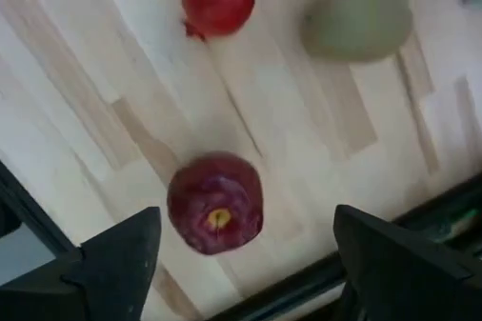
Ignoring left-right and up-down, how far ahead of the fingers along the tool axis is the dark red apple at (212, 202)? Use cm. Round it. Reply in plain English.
7cm more.
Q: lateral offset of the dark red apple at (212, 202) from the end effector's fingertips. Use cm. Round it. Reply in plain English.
It's 2cm to the left.
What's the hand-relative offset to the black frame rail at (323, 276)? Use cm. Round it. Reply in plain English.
The fingertips need to go 8cm to the right, 14cm down and 14cm forward.
